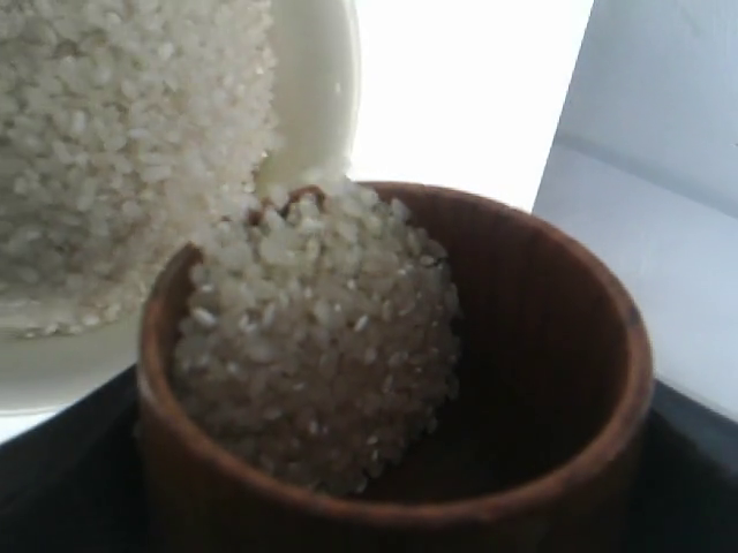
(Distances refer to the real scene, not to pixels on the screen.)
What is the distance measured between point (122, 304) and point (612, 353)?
0.11 meters

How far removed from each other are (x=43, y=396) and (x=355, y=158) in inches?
5.80

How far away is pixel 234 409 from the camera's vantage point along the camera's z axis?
91 mm

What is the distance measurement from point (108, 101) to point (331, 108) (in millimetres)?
55

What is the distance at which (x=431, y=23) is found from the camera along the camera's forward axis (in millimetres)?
238

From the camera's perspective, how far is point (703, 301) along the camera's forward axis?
461mm

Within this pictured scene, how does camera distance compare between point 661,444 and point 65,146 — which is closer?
point 661,444

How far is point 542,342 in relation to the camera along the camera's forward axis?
0.11 metres

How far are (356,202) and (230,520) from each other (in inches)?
2.36

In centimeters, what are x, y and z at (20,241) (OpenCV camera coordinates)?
(-7.1, -0.3, 11.7)

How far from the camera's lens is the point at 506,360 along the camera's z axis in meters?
0.11

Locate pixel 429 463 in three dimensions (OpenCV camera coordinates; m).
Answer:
(0.012, 0.042, 0.114)

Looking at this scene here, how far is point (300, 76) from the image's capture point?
150 millimetres

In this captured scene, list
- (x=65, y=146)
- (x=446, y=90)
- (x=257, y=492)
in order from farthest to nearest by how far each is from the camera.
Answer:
(x=446, y=90) → (x=65, y=146) → (x=257, y=492)

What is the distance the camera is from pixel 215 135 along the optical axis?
0.14 m

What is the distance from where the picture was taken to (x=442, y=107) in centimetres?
26.4

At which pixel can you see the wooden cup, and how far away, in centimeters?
[542, 311], 10.5 centimeters

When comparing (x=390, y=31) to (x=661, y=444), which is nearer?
(x=661, y=444)
